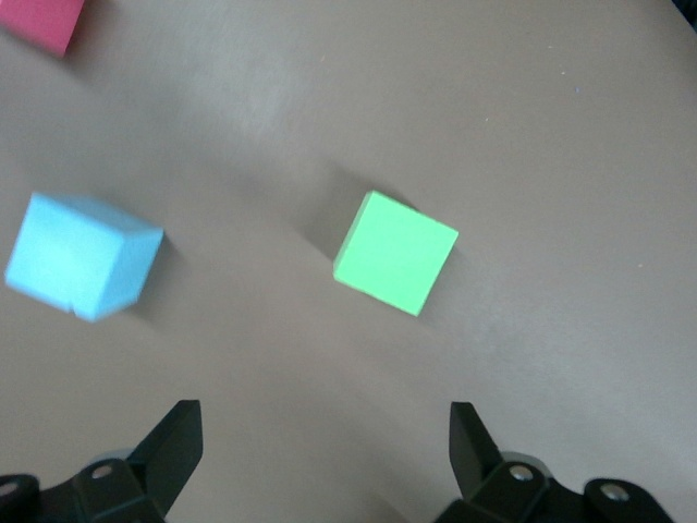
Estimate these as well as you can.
Estimate depth: the green cube seen at x=395, y=252. Use inches. Answer in JSON.
Answer: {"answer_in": 10.4}
What's the camera depth reading for the light-blue cube seen at x=82, y=256 in inches? Answer in JSON.
Answer: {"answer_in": 10.4}
Quick one: how much further out is the surface at x=300, y=308 than the surface at x=96, y=220 in inches? Answer in JSON.
Answer: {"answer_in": 2.5}
